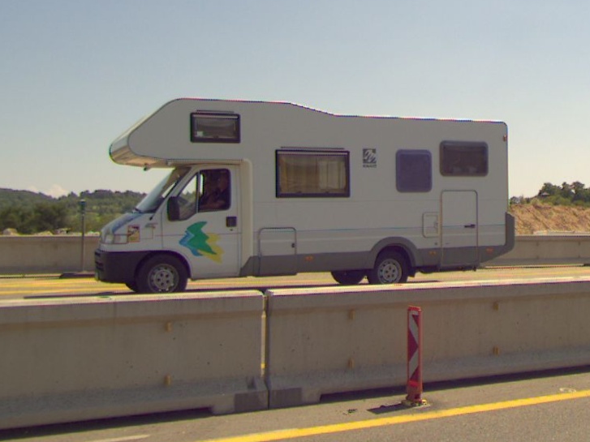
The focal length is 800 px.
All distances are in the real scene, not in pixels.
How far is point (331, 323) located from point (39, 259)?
1200 centimetres

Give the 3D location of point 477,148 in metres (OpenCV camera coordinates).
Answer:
(3.21, -1.24, 13.74)

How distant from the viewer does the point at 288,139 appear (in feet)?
41.4

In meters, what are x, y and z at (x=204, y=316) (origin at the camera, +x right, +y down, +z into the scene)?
(-0.61, 0.64, 5.78)

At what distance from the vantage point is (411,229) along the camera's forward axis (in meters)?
13.4

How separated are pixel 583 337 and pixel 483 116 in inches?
289

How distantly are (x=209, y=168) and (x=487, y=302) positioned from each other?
24.5 ft

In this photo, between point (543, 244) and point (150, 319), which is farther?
point (543, 244)

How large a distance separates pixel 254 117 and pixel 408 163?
2.67m

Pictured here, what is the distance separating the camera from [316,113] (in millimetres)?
12745

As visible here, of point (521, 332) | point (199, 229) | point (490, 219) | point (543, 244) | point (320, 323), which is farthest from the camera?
point (543, 244)

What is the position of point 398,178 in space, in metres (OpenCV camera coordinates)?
(1.74, -0.68, 13.25)

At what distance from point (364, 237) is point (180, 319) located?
25.1 ft

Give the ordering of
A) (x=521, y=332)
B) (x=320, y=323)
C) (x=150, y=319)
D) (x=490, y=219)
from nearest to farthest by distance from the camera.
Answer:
(x=150, y=319) < (x=320, y=323) < (x=521, y=332) < (x=490, y=219)

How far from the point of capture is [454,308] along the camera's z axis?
6.52m

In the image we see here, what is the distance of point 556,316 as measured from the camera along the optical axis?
22.6 feet

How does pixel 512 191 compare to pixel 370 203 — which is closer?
pixel 370 203

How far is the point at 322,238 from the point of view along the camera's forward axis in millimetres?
12795

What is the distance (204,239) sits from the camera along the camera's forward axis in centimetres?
1236

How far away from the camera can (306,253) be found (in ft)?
41.9

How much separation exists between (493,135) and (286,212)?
4046 mm

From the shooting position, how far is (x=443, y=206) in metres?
13.5

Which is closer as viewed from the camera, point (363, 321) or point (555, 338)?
point (363, 321)
